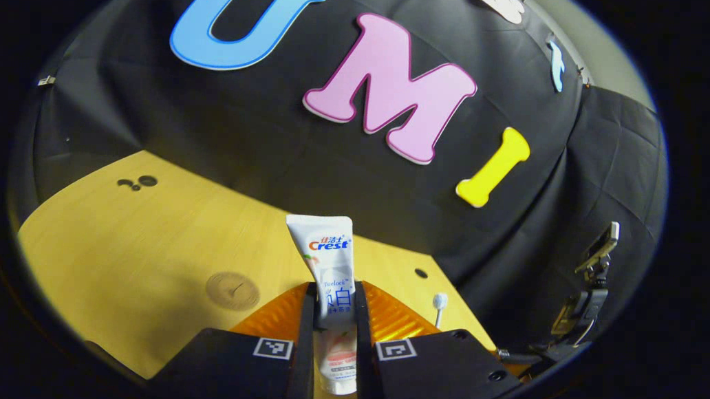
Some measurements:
**How far is the toothpaste at (329, 292) from where the picture was taken? (Unit: inches)**
Around 4.6 inches.

**How far is point (268, 170) from where the picture was taken? (Unit: inches)**
Around 20.3 inches.

**How far is point (279, 328) from where the picture was taken? (Unit: inches)**
Around 3.2 inches.

**How far is point (210, 227) from where the picture was taken? (Unit: inches)**
Around 15.9 inches.

